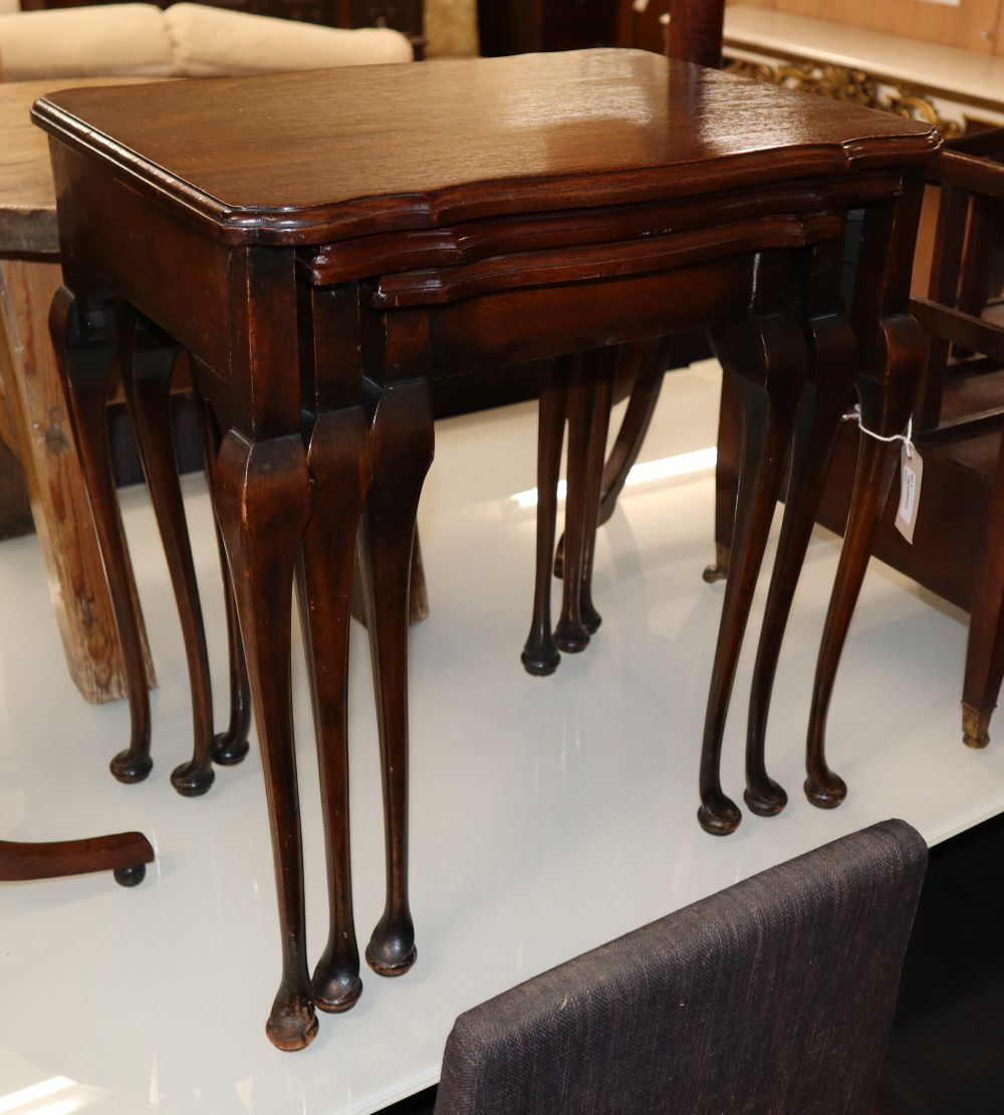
What's the real length of the mahogany table top at pixel (462, 137), longest dimension? Report lengths in metres. Tell me briefly. Answer: It's 0.61 m long.
How long does the paper price tag at pixel (908, 491) measure from end to end? Report lengths in metres. Tell me briefly. Answer: 0.07 m.
Estimate the camera's range to the paper price tag at pixel (908, 491). Report lengths in metres. Tell me briefly. Answer: Depth: 1.68 m.
I'd like to know which is nearer the camera: the cabriole leg at pixel (267, 618) or the white string on tag at pixel (880, 438). Tell me briefly. Answer: Pretty sure it's the cabriole leg.
